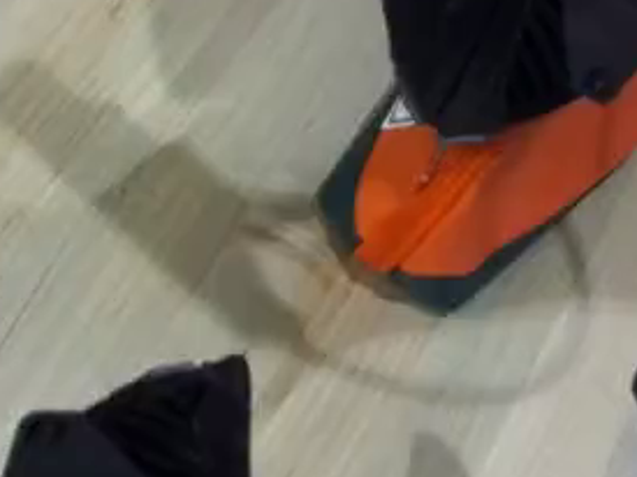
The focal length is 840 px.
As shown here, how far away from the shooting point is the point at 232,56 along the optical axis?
38.3 centimetres

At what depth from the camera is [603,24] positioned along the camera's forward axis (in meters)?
0.224

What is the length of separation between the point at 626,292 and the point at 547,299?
0.128ft

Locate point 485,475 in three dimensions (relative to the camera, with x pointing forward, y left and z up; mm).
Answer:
(340, -67, -96)

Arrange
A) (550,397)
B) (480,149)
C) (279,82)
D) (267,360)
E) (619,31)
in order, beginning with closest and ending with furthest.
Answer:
1. (619,31)
2. (480,149)
3. (267,360)
4. (550,397)
5. (279,82)

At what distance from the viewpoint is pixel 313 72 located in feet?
1.281

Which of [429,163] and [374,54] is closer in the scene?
[429,163]

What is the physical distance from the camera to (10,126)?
344mm

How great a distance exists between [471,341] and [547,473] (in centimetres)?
6.2

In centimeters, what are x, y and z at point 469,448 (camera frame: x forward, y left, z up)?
(34.2, -6.1, -8.5)

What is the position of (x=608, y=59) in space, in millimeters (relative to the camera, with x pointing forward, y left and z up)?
(227, -73, 45)

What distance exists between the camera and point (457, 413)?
347mm

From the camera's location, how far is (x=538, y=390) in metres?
0.360

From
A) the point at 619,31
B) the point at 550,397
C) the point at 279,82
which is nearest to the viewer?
the point at 619,31

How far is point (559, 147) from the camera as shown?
32.1 cm

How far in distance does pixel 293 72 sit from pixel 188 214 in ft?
0.280

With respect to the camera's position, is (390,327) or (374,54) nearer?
(390,327)

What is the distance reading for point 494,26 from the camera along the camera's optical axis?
25.2 centimetres

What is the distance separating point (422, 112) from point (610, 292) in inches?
6.15

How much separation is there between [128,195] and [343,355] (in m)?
0.110

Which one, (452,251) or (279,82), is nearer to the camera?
(452,251)

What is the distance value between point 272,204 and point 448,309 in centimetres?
8.7

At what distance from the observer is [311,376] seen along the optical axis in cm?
33.7
